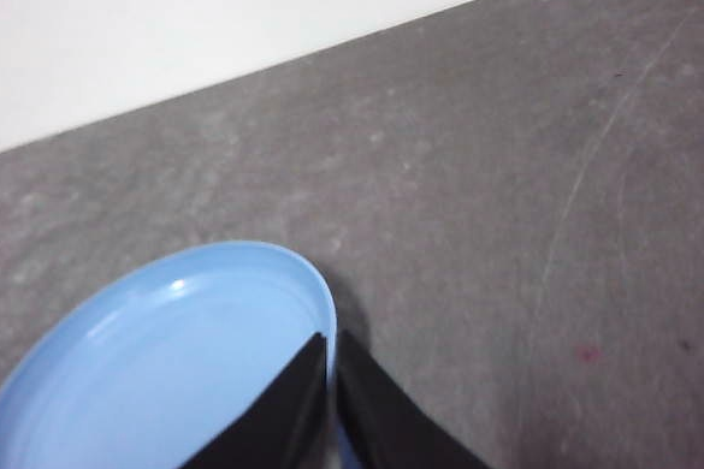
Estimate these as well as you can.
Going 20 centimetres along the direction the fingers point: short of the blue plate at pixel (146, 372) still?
nope

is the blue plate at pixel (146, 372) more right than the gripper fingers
nope

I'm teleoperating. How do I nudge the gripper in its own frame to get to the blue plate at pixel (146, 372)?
10.5 centimetres left / 12.2 centimetres down / 15.4 centimetres forward

